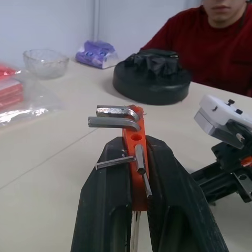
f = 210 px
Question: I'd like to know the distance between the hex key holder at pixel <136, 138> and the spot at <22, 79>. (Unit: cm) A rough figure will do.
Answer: 37

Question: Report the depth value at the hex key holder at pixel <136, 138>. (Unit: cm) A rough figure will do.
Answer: 8

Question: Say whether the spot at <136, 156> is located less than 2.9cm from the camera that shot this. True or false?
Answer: false

